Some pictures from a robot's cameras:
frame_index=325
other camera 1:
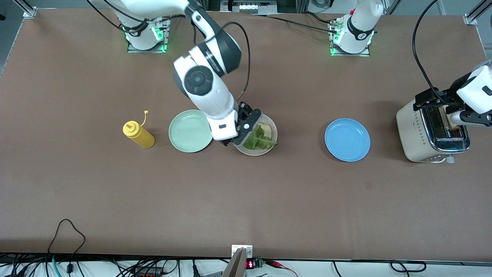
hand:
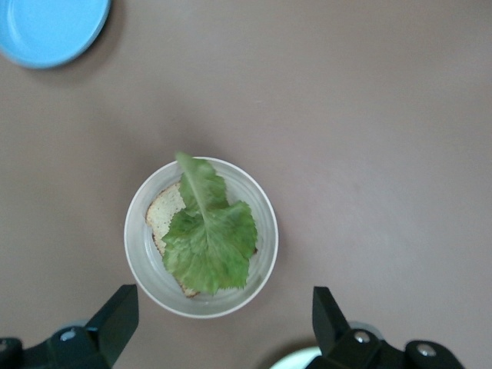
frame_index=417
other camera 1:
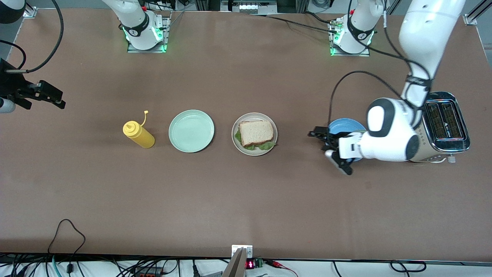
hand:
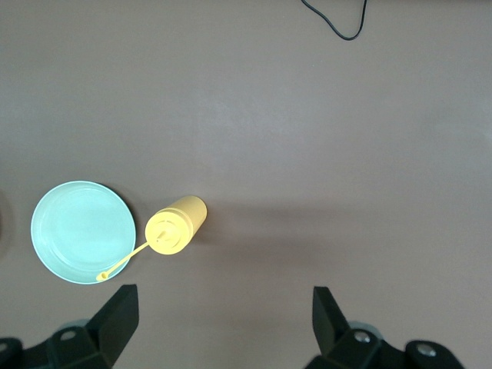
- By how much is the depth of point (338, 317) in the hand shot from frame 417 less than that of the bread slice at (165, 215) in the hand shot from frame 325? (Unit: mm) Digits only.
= 266
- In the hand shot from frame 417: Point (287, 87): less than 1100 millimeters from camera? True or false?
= True.
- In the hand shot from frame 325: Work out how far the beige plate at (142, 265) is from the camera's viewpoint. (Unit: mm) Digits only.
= 385
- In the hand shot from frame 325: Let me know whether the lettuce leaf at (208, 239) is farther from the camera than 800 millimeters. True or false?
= False.
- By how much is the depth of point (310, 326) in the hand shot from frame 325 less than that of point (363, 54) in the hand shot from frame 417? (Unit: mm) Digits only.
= 175
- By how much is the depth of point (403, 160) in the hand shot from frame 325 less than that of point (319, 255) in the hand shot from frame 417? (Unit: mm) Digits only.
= 218
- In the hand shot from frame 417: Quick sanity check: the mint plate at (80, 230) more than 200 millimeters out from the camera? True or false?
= True.
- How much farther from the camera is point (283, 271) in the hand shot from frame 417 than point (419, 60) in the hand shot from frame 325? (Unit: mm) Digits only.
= 221
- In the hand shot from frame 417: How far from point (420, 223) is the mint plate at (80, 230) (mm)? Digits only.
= 658
